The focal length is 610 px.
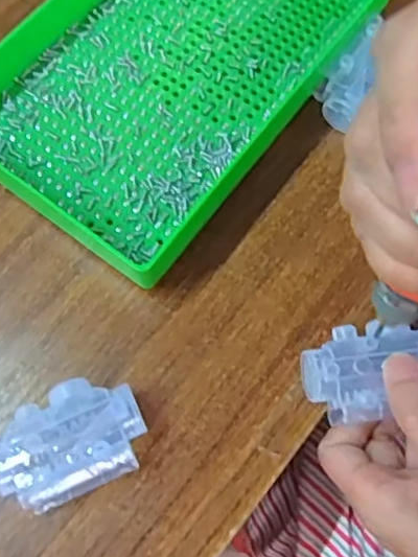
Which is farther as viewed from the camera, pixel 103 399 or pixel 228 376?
pixel 228 376

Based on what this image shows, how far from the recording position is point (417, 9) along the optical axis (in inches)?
6.01

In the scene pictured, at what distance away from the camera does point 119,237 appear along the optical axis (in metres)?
0.32

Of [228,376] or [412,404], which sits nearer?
[412,404]

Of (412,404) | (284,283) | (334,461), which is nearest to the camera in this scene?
(412,404)

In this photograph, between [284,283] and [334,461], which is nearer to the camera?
[334,461]

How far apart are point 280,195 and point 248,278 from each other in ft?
0.18

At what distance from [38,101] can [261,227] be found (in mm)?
146

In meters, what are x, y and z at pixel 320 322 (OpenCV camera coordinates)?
(0.057, 0.022, 0.315)

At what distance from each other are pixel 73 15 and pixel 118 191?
0.12 meters

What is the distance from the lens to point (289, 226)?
1.094 feet

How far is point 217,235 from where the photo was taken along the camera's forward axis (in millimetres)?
330

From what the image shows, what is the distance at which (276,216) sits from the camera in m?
0.34

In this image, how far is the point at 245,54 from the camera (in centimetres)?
35.5

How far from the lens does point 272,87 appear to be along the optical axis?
0.35 m

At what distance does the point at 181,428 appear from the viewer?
0.967ft

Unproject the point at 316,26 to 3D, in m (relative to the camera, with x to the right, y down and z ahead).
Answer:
(0.064, -0.151, 0.363)

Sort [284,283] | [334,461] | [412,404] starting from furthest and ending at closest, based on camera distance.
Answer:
[284,283]
[334,461]
[412,404]

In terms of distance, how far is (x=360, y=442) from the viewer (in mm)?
299

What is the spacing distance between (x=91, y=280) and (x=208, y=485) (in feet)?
0.39

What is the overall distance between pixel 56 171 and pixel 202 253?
0.298 feet

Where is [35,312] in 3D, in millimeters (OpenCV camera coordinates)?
(-91, 18, 313)

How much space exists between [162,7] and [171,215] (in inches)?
5.51
